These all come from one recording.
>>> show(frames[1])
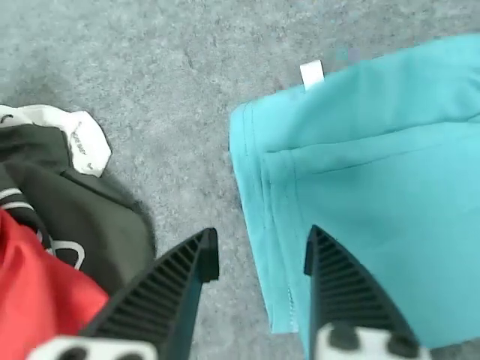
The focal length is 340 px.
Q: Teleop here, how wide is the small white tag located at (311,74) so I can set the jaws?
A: 0.6 in
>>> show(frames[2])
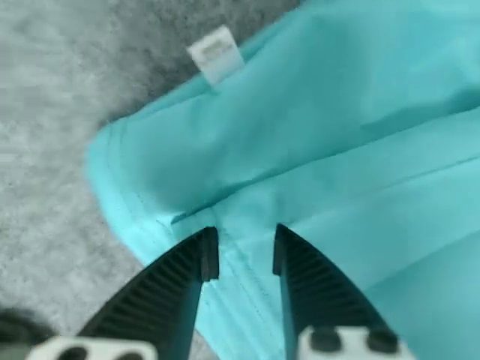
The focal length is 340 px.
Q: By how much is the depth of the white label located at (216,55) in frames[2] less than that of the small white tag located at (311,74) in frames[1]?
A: 4.2 in
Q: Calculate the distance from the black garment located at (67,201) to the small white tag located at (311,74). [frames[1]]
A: 7.4 in
